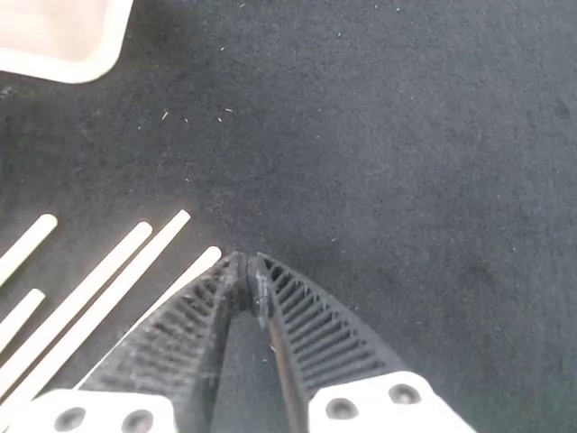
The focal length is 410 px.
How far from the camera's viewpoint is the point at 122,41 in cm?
17.0

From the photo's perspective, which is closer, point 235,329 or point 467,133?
point 235,329

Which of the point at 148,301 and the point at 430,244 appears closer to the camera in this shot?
the point at 148,301

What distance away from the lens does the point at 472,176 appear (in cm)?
18.4

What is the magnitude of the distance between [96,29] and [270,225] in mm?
102

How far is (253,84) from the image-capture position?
0.177 m

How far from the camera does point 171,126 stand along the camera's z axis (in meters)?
0.165

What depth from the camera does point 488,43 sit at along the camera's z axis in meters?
0.204

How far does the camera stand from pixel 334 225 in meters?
0.166

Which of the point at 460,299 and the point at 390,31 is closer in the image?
the point at 460,299

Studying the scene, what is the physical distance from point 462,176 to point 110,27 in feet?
0.526

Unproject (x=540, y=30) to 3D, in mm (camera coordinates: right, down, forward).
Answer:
(134, -94, 213)

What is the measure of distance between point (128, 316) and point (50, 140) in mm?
73

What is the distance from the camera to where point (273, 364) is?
15.0 cm

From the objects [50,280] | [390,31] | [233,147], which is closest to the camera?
[50,280]

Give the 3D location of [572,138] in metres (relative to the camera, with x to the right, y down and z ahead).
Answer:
(0.140, -0.035, 0.198)

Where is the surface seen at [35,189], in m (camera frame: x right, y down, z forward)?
(-0.090, -0.008, 0.150)

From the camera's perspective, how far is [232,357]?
14.8 centimetres

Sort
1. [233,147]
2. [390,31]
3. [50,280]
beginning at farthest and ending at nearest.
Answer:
1. [390,31]
2. [233,147]
3. [50,280]

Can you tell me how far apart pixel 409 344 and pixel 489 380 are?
0.115 ft

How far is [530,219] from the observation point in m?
0.183

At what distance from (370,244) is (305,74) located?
0.080 metres
